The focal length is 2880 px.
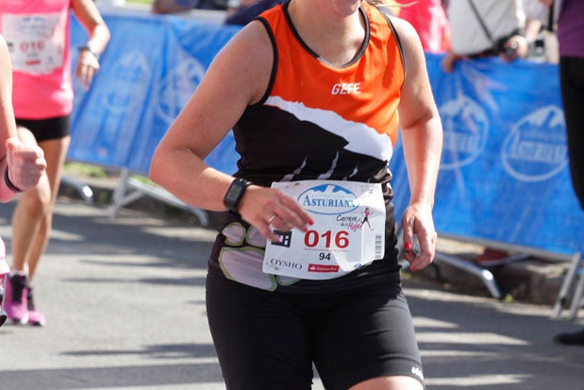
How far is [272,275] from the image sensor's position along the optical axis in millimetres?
7162

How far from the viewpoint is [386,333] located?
23.5 ft

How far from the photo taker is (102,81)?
21186 millimetres

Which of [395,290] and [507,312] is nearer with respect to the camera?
[395,290]

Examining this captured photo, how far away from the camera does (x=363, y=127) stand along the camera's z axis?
23.8 feet

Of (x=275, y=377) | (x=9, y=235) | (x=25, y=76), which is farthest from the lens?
(x=9, y=235)

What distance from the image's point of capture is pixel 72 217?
2031 cm

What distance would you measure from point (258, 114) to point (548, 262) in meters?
9.54

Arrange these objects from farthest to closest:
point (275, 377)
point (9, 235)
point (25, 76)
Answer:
1. point (9, 235)
2. point (25, 76)
3. point (275, 377)

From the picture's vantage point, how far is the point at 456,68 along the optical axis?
1656 centimetres

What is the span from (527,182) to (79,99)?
6.41m

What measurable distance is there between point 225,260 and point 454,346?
21.8ft

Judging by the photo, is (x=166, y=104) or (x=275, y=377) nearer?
(x=275, y=377)

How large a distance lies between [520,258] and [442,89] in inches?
42.6

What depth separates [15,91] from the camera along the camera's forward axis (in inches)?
566

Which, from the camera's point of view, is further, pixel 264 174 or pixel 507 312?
pixel 507 312

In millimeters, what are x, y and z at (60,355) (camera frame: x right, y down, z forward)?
(-1047, 726, 13092)

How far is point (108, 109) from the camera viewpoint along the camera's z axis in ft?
69.0

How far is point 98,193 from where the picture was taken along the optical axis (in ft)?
71.8

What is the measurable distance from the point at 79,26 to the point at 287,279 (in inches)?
574

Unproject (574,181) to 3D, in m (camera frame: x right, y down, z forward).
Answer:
(1.38, -0.06, 14.15)

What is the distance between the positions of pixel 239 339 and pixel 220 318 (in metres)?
0.13

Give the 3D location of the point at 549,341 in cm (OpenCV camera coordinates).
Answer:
(126, 72, 1415)
